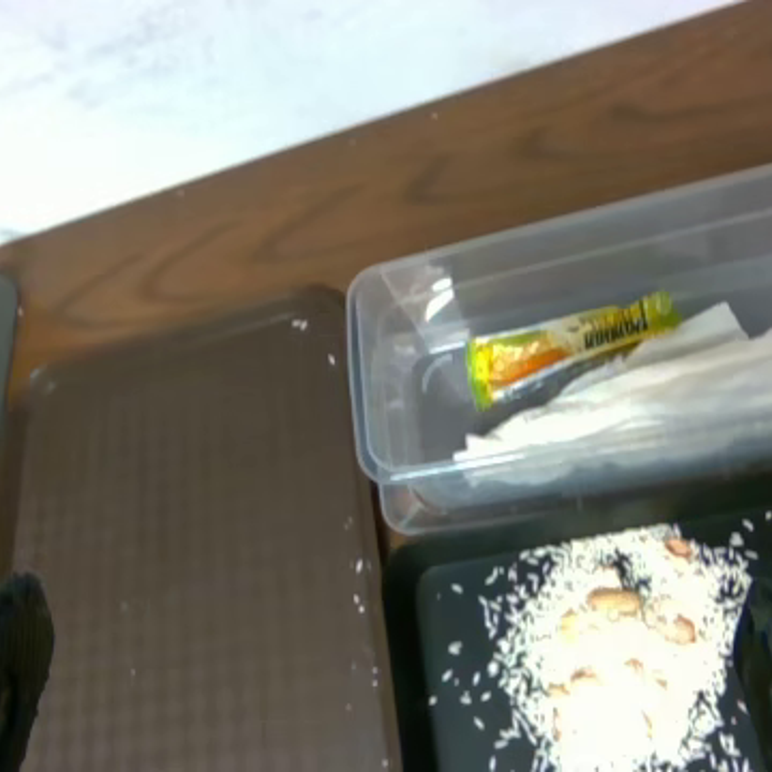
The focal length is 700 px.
**In gripper-forward terms, how far away is the brown tray at column 187, row 496 from the tips?**
Approximately 0.343 m.

**How big is the sideways gap from the hand to the brown tray at column 187, row 496, and which way?**
From here, 0.142 m to the left.

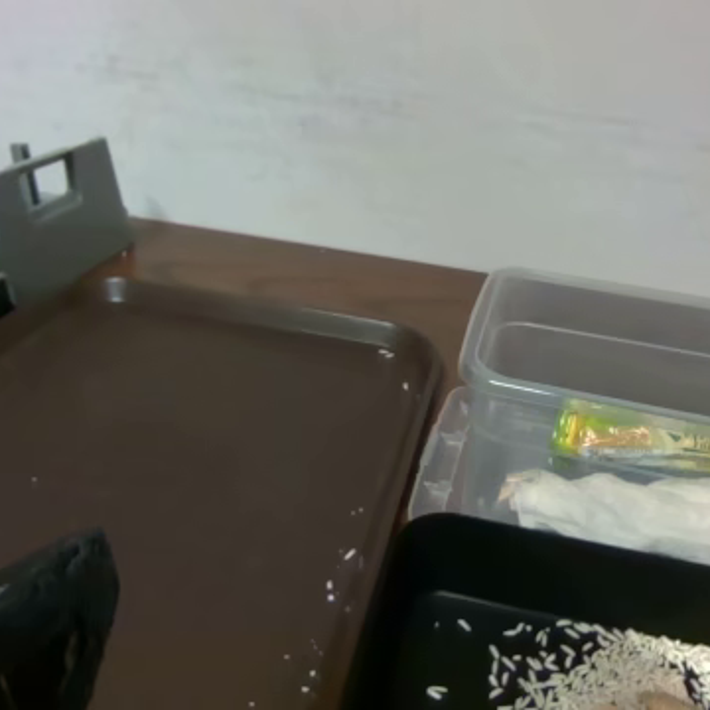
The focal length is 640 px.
**In gripper-forward terms, how far away is the brown tray at column 194, row 421 from the tips?**
Approximately 0.257 m.

**How big is the sideways gap from the hand to the brown tray at column 194, row 421, and which way?**
From here, 0.138 m to the left.

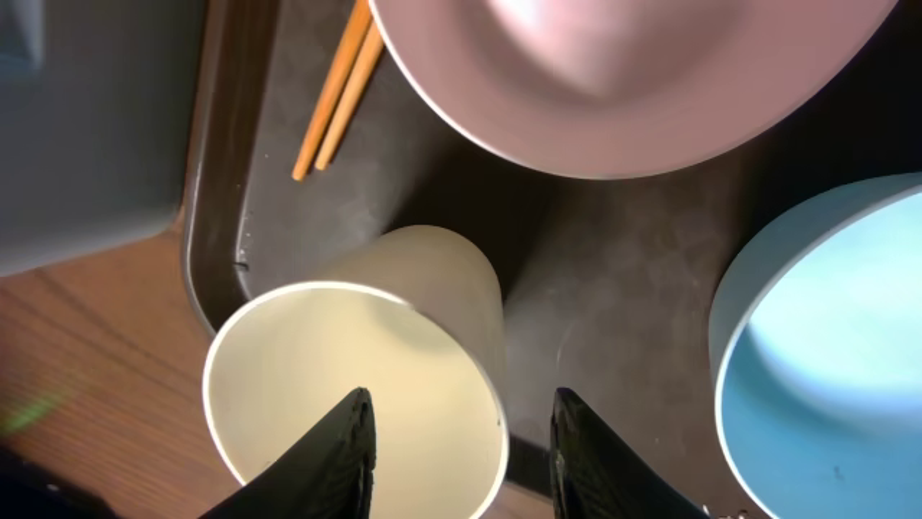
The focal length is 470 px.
**In gripper-forward terms, how far away is the cup at column 389, row 326 from the tips?**
Approximately 0.080 m.

**How big is the sideways gap from the hand to the cup at column 389, row 326, and which way?**
From here, 0.026 m to the left.

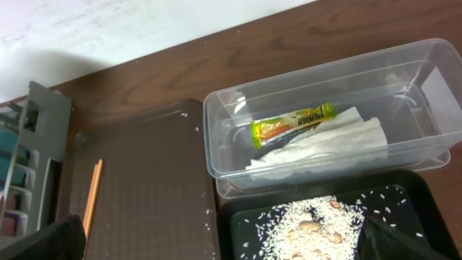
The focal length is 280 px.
**In gripper-forward terms, how far away is the brown tray at column 153, row 255 from the tips?**
Approximately 0.246 m.

**How big is the sideways gap from the hand to the brown tray at column 153, row 255, and which way?**
From here, 0.103 m to the left.

